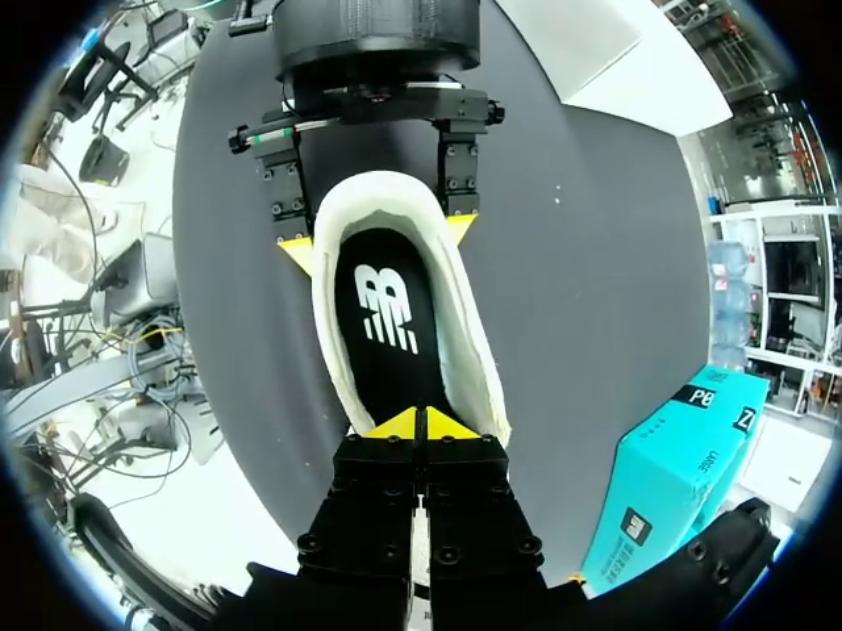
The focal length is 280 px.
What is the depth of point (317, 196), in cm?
18.8
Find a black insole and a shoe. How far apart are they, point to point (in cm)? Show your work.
Black insole: at (384, 299), depth ≈ 16.6 cm
Shoe: at (399, 325), depth ≈ 16.9 cm
Gap in the image plane ≈ 1.8 cm
Depth gap = 16.9 - 16.6 = 0.3 cm
Straight-line distance = sqrt(gap in the image plane^2 + depth gap^2) = sqrt(1.8^2 + 0.3^2) = 1.8 cm
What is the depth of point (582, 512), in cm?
26.7
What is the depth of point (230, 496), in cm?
88.5
